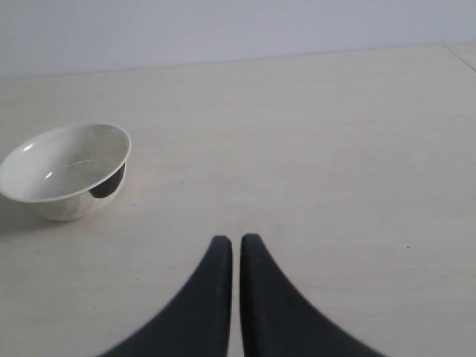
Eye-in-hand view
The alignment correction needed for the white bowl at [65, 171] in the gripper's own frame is 0.187 m to the left and 0.080 m down.
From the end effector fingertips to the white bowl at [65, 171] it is 0.349 m.
